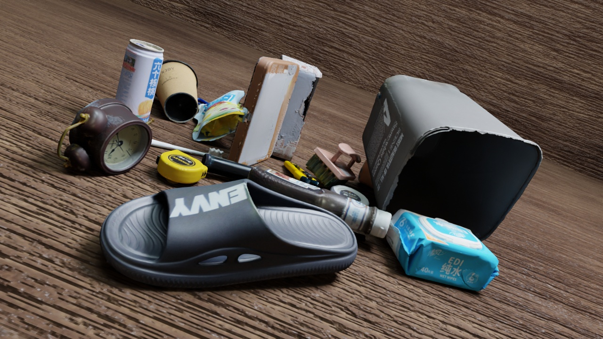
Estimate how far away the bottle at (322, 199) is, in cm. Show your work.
Edges: (248, 176), (388, 228)
True size across the line of sight ≈ 20.2 cm
Size in the image = sqrt((388 - 248)^2 + (228 - 176)^2) = 149 px
Focal length ≈ 430 px
Depth = focal length * true size / size in the image = 430 * 20.2 / 149 = 58.3 cm
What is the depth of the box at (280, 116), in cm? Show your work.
Edges: (289, 56), (250, 164)
True size across the line of sight ≈ 20.2 cm
Size in the image = sqrt((289 - 250)^2 + (164 - 56)^2) = 115 px
Depth = focal length * true size / size in the image = 430 * 20.2 / 115 = 75.5 cm
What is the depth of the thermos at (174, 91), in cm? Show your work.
Edges: (177, 60), (177, 122)
True size across the line of sight ≈ 11.9 cm
Size in the image = 122 - 60 = 62 px
Depth = focal length * true size / size in the image = 430 * 11.9 / 62 = 82.5 cm
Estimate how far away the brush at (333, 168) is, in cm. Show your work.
Edges: (306, 162), (360, 161)
True size across the line of sight ≈ 9.1 cm
Size in the image = sqrt((360 - 306)^2 + (162 - 161)^2) = 54 px
Depth = focal length * true size / size in the image = 430 * 9.1 / 54 = 72.5 cm
